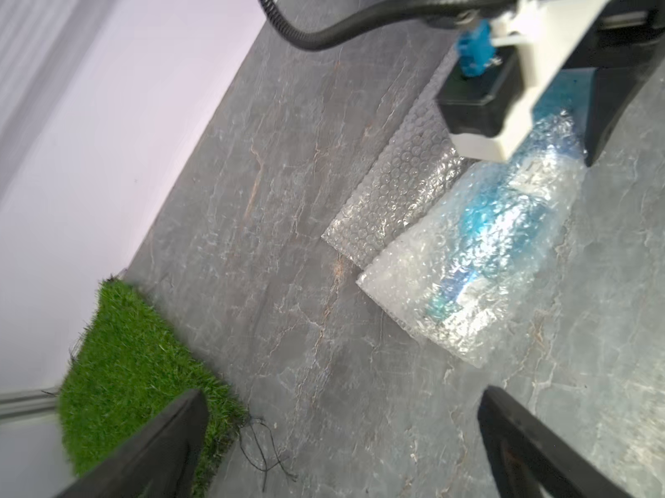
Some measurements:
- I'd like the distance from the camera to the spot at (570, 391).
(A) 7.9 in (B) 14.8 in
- A
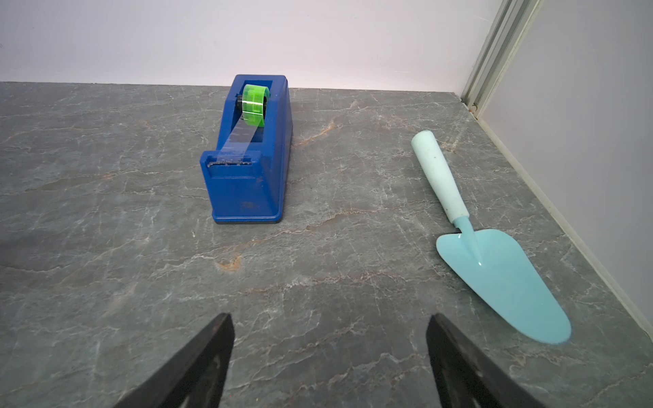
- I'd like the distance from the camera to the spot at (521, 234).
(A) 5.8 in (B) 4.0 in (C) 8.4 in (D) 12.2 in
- C
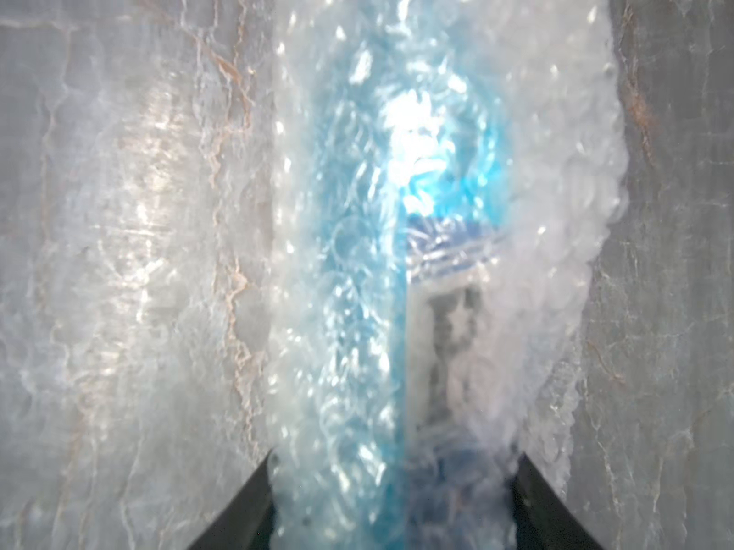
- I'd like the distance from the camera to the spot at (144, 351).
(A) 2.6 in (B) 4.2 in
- B
